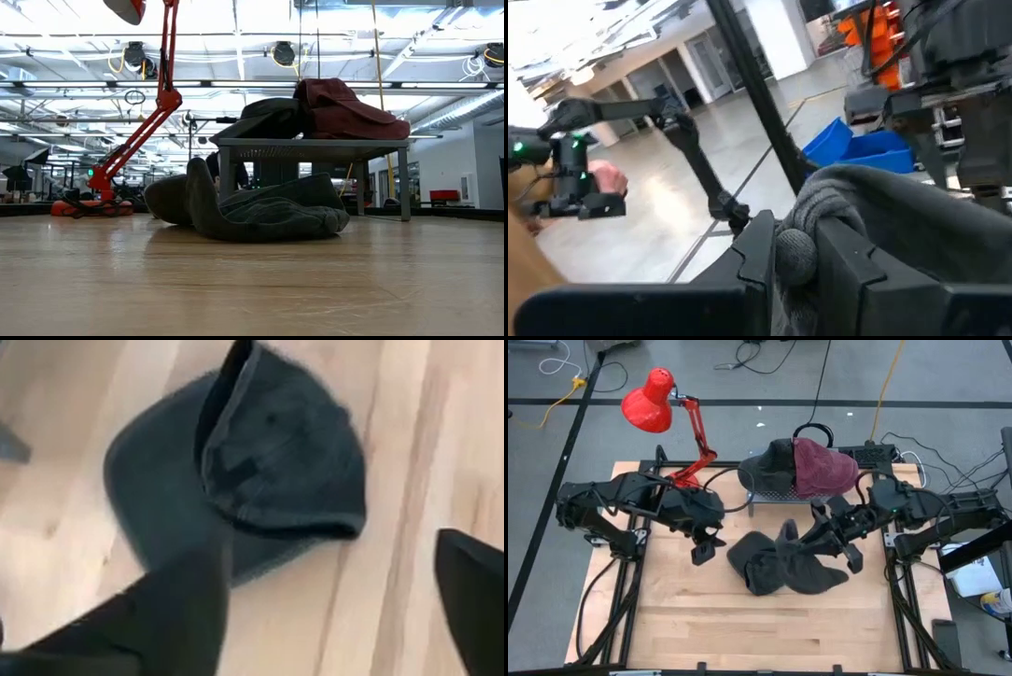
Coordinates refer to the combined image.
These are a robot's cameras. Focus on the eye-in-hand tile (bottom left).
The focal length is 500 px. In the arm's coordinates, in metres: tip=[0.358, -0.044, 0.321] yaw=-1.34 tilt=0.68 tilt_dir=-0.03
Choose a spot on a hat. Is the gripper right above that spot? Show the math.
Hat: pixel (250, 470)
Going straight down, the gripper lands at: (220, 598)
Gap right in the picture: about 0.021 m
Gap up in the picture: about 0.106 m
Picture right, in the arm's axes = (cos(yaw), sin(yaw)) = (cos(-1.34), sin(-1.34)) = (0.229, -0.973)
Picture up, in the arm's axes = (-sin(yaw), cos(yaw)) = (0.973, 0.229)
Move = gap right * picture right + gap up * picture up = 0.021 * (0.229, -0.973) + 0.106 * (0.973, 0.229) = (0.108, 0.004) m
Target = tip + move = (0.358, -0.044) + (0.108, 0.004) = (0.466, -0.040) m
Distance to move = sqrt(0.108^2 + 0.004^2) = 0.108 m
Lined up (within 0.02 m)? 0.108 >= 0.02, so no
